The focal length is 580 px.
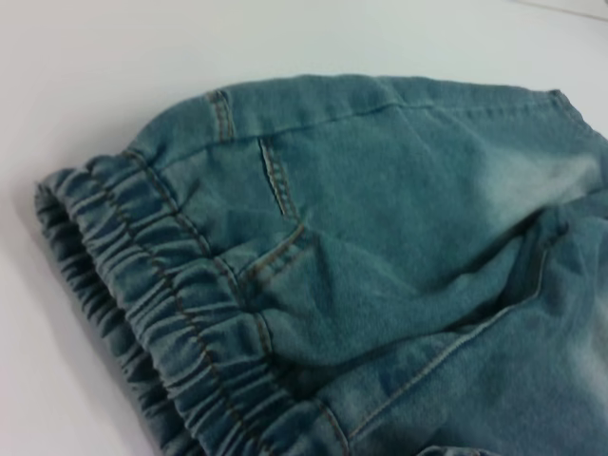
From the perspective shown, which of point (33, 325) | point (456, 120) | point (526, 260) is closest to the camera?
point (33, 325)

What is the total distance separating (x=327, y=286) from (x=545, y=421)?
0.467ft

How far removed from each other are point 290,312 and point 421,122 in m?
0.191

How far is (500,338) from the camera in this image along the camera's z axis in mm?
271

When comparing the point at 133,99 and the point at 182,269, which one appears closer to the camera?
the point at 182,269

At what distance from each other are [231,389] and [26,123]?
139mm

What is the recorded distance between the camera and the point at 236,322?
22.1 centimetres

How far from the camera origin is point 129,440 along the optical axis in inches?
7.97

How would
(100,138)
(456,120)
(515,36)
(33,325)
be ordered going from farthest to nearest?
(515,36) > (456,120) > (100,138) > (33,325)

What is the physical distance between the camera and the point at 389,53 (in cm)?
43.6

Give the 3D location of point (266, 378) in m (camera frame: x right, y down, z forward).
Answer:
(-0.012, 0.057, 0.223)

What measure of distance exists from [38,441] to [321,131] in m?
0.204

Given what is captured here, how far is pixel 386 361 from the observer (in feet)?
0.797

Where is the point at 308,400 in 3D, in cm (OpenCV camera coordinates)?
(0.4, 6.6, 22.6)

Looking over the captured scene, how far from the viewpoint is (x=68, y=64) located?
27.3cm

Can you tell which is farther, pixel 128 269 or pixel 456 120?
pixel 456 120

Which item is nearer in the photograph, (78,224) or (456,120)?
(78,224)

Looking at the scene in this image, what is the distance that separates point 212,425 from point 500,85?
376mm

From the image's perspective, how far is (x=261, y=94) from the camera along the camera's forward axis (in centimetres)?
29.5

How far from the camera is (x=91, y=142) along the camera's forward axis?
0.839 ft

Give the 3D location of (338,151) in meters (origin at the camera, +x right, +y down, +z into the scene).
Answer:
(0.023, -0.044, 0.323)

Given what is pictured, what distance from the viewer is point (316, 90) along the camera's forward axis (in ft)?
1.052

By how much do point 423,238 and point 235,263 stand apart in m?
0.133
